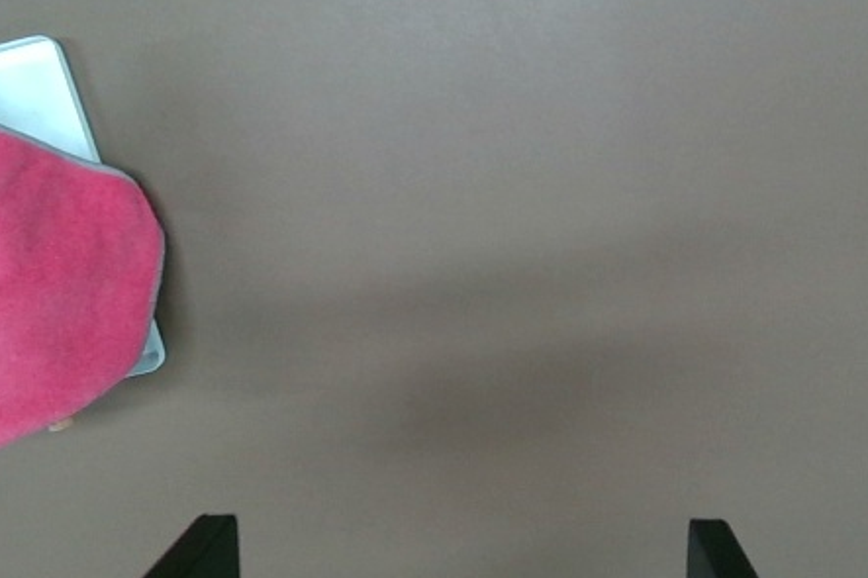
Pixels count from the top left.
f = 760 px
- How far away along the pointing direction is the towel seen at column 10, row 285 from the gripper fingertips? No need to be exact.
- about 28 centimeters
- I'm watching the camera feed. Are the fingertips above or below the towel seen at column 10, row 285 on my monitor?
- below
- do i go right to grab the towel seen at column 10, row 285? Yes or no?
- no
